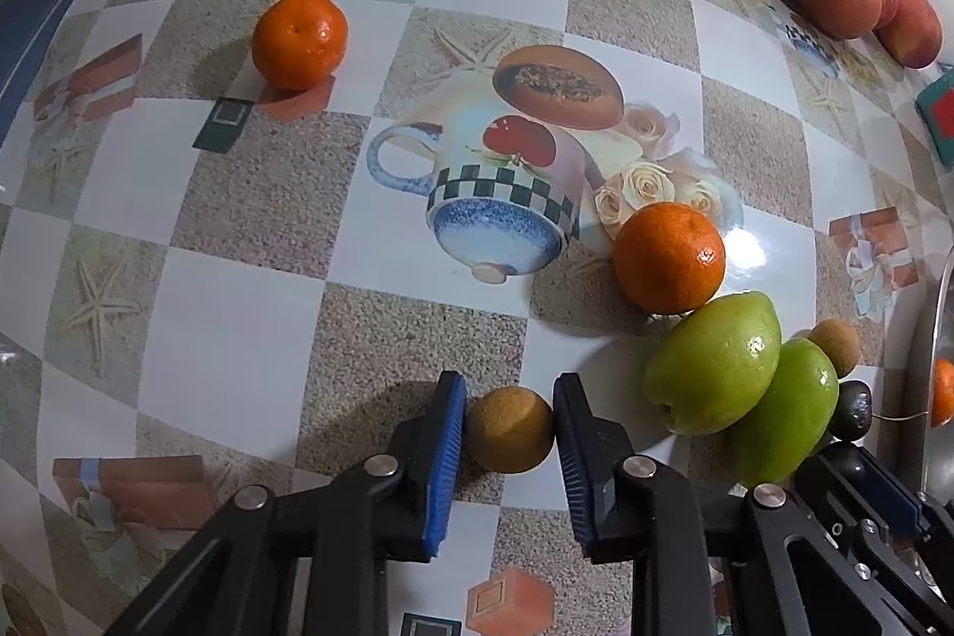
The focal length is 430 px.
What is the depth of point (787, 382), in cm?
11.7
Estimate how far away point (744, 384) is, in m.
0.108
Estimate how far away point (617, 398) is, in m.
0.137
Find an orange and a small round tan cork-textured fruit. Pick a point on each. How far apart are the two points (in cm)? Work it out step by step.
Orange: pixel (667, 248), depth ≈ 12.0 cm
Small round tan cork-textured fruit: pixel (510, 433), depth ≈ 10.7 cm
Offset in the image plane ≈ 6.7 cm
Depth offset = 12.0 − 10.7 = 1.3 cm
Straight-line distance = √(offset in the image plane² + depth offset²) = √(6.7² + 1.3²) = 6.8 cm
